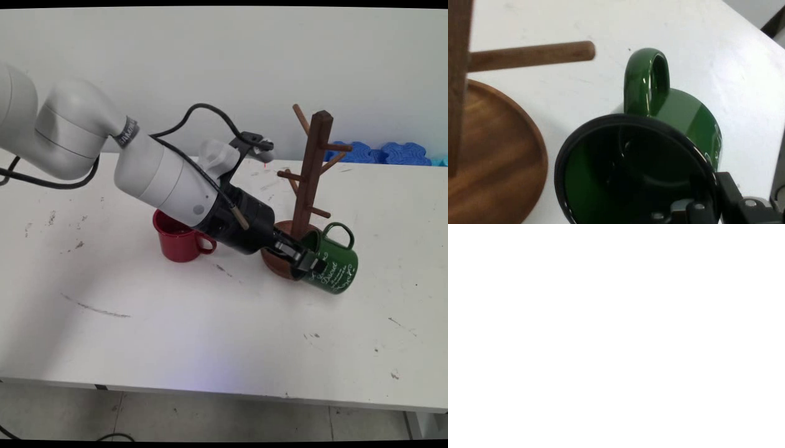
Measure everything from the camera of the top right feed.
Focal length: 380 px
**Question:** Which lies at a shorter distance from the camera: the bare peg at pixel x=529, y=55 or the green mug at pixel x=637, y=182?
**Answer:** Should be the bare peg.

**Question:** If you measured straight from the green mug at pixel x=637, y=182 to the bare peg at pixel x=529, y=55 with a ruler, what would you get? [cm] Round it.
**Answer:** Somewhere around 10 cm.

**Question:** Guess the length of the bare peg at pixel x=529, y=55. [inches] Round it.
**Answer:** Looks like 2 in.

